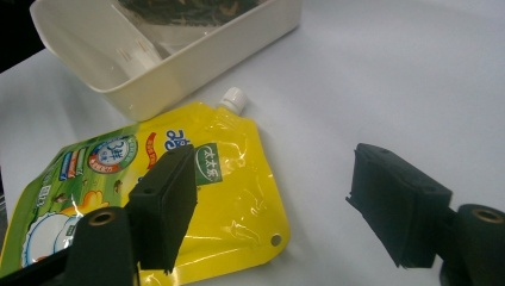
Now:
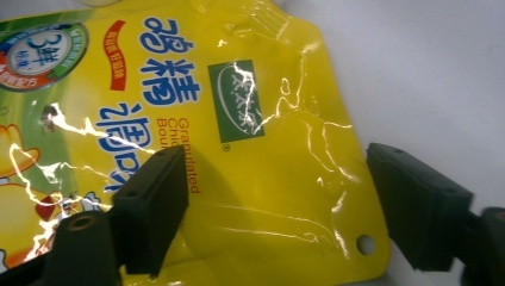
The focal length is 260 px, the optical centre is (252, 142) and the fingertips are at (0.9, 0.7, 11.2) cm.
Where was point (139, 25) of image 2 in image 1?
[164, 136]
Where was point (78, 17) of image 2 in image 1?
[131, 130]
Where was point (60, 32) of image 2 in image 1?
[122, 140]
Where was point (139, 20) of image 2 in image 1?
[164, 132]
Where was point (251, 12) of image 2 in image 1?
[220, 116]
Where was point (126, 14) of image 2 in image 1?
[156, 128]
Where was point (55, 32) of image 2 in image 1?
[120, 140]
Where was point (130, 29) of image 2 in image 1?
[159, 138]
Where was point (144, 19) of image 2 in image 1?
[166, 131]
